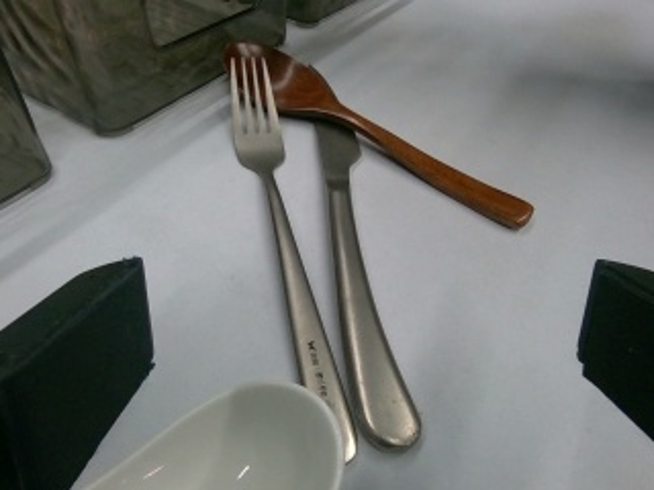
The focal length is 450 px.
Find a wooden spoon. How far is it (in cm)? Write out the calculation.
Location: (305, 96)
Edge pixels: (224, 51), (530, 214)
Span in the image = sqrt((530 - 224)^2 + (214 - 51)^2) = 347 px
True span: about 18.0 cm
Depth = focal length * true span / span in the image = 450 * 18.0 / 347 = 23.3 cm
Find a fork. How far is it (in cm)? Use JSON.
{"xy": [256, 133], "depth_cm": 22.0}
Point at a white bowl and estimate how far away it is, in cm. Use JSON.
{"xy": [256, 439], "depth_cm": 11.9}
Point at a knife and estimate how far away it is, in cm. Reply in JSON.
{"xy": [387, 413], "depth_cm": 13.4}
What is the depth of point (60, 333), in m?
0.060
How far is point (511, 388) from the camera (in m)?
0.149
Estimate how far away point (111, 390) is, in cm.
7.2
